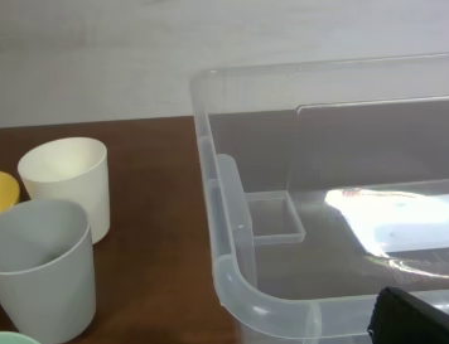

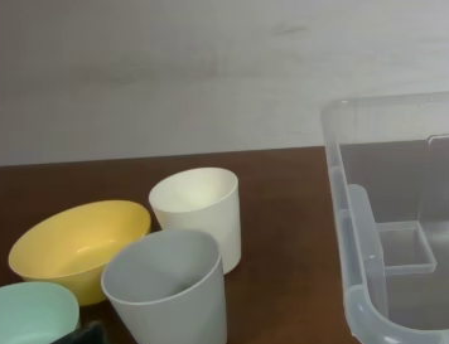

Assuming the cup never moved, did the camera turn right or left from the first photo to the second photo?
left

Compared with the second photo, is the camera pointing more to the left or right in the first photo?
right

